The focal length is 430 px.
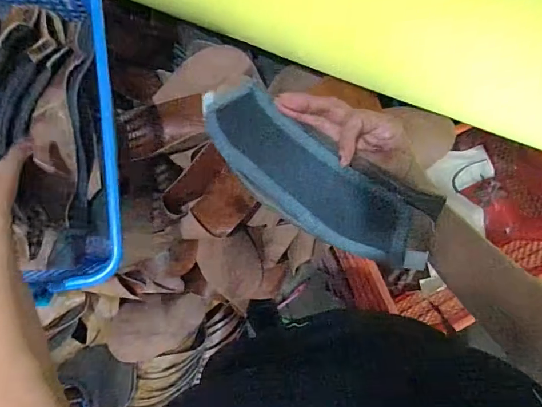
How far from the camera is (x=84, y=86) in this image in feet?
1.932

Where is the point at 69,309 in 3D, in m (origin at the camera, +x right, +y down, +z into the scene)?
(-0.393, 0.207, 0.874)

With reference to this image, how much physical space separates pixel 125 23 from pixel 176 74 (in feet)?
0.818

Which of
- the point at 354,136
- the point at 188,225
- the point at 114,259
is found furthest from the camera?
the point at 188,225

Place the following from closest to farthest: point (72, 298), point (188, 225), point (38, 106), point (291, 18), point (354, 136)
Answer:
point (354, 136)
point (38, 106)
point (188, 225)
point (72, 298)
point (291, 18)

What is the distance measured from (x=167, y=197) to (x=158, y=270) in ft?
0.860

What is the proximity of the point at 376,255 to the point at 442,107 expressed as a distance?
0.888 meters

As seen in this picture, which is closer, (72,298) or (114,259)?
(114,259)

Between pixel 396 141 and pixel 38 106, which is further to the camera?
pixel 38 106

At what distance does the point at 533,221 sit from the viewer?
1011 millimetres

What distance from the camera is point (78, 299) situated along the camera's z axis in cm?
88.4

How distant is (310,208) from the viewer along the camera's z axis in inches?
14.68

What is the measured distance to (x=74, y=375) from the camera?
1.012 m

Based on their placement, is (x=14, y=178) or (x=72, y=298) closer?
(x=14, y=178)

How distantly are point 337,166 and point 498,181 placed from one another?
90.8cm

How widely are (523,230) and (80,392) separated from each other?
1.134 m

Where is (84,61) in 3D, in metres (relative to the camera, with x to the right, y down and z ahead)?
(-0.249, -0.190, 0.593)

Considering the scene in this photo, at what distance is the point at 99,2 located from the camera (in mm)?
552

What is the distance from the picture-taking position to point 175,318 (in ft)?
3.306

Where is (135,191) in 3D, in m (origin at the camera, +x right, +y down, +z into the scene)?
(-0.239, -0.021, 0.781)

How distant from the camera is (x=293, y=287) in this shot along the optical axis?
1.337 meters

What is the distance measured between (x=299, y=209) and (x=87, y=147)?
368mm

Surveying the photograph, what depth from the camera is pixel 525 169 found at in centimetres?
99.2
